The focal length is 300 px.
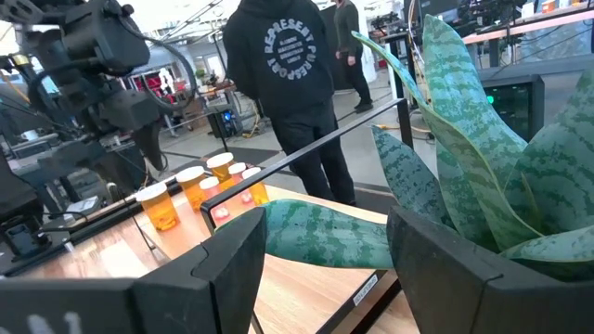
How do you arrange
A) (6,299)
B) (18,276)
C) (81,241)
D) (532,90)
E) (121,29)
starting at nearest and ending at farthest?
(6,299) → (121,29) → (18,276) → (81,241) → (532,90)

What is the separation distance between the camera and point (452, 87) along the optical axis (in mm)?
174

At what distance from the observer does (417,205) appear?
162mm

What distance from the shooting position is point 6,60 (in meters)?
1.134

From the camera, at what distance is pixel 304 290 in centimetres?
26.4

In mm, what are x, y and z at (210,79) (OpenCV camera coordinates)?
(-1444, -1413, 4772)

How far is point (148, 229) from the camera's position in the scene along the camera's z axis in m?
0.472

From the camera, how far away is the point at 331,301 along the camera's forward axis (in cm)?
24.7

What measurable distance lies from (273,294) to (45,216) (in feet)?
2.477

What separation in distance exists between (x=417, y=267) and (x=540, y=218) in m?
0.095

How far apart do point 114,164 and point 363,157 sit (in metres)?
2.609

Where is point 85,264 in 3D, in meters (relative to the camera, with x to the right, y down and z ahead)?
(-0.366, 0.164, 0.508)

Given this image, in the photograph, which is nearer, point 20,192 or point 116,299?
point 116,299

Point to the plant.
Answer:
(465,159)

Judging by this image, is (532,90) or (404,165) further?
(532,90)

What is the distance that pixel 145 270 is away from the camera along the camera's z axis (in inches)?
17.55

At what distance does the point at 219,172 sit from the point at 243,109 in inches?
180.25

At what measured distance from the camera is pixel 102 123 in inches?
15.22
